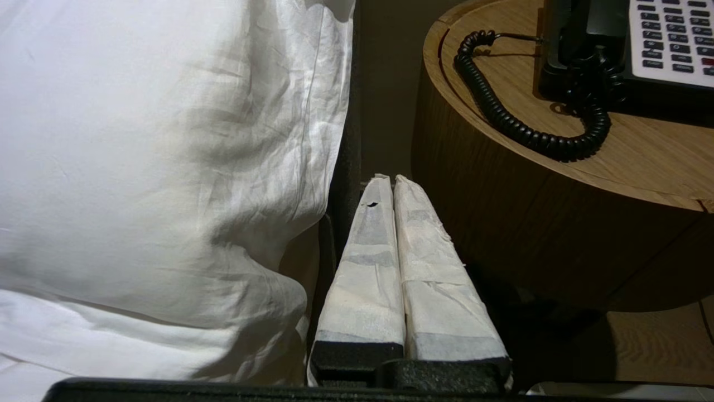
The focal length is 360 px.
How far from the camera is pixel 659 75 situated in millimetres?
302

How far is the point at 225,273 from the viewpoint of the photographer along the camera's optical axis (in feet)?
0.735

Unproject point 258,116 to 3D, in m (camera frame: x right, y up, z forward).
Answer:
(-0.074, 0.066, 0.268)

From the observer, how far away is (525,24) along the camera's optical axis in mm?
414

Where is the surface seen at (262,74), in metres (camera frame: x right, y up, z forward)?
(-0.073, 0.100, 0.274)

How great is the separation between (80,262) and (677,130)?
44.6 cm

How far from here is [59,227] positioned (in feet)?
0.663

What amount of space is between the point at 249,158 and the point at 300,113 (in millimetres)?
67

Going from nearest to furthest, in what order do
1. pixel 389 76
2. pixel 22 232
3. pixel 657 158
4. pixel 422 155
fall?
pixel 22 232 → pixel 657 158 → pixel 422 155 → pixel 389 76

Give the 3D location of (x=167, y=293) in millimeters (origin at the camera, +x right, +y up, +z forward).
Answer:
(-111, -50, 210)

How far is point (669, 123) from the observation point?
0.306 m

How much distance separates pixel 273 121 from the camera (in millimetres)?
280

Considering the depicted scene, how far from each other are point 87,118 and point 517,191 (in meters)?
0.306

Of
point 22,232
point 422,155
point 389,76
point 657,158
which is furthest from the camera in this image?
point 389,76

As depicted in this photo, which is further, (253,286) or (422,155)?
(422,155)

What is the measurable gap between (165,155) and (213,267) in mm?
73

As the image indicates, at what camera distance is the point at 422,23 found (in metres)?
0.610

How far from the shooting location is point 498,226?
0.339m

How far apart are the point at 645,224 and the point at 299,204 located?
25.6 cm

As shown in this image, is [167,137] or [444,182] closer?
[167,137]

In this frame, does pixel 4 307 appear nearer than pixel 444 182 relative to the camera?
Yes

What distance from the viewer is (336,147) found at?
1.002 ft

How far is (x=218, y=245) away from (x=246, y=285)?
0.109 feet
